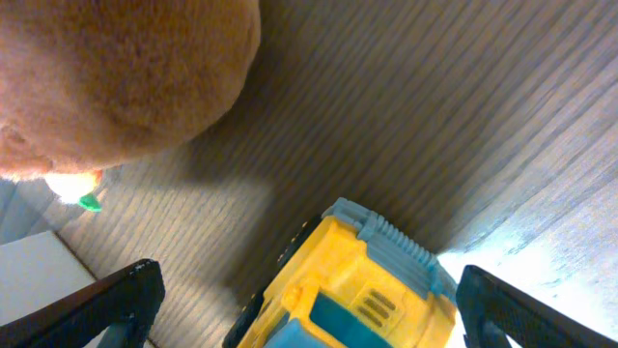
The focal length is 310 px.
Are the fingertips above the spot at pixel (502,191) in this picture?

no

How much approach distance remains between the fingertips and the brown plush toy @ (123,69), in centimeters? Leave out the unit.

1.6

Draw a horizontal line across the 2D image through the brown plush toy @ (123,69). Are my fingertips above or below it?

below

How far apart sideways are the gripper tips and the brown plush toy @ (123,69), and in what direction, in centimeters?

left: 5.0

